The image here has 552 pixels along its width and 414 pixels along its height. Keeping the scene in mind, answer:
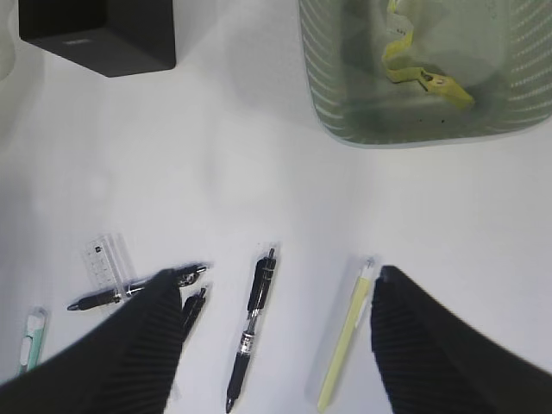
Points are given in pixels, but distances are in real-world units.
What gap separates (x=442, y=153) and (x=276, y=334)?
0.20 meters

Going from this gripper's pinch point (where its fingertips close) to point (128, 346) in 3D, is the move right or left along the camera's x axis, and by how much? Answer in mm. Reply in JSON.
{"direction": "left", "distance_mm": 27}

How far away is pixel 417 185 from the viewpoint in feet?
1.10

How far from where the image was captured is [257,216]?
371 millimetres

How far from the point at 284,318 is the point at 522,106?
0.799 feet

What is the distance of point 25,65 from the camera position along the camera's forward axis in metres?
0.44

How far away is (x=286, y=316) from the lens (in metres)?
0.36

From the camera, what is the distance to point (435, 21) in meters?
0.33

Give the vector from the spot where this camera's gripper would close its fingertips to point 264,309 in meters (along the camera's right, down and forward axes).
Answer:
(-0.010, 0.078, 0.247)

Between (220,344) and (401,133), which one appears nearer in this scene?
(401,133)

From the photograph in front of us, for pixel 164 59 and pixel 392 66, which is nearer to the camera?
pixel 392 66

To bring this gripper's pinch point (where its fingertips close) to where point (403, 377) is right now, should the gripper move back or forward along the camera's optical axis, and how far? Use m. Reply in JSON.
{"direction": "back", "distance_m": 0.026}

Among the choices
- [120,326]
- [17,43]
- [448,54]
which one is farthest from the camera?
[17,43]

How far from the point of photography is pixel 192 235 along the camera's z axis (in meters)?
0.39

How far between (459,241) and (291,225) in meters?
0.13

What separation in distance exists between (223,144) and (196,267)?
0.11 meters

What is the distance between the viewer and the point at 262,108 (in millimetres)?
371

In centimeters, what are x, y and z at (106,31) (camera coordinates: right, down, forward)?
(-12.1, -11.2, 30.1)

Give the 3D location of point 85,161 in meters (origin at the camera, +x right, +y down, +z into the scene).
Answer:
(-0.188, -0.028, 0.417)

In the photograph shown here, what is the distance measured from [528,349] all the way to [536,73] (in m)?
0.20

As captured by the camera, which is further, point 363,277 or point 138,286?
point 138,286

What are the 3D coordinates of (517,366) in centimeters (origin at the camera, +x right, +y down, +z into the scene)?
(4.0, 3.0, 7.2)

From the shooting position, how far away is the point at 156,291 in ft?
0.33

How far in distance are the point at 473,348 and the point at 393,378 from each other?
30mm

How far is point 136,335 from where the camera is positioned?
84 millimetres

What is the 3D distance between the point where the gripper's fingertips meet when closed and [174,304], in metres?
0.03

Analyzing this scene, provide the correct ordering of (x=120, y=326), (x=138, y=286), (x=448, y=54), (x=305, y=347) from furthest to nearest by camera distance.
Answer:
(x=138, y=286)
(x=305, y=347)
(x=448, y=54)
(x=120, y=326)
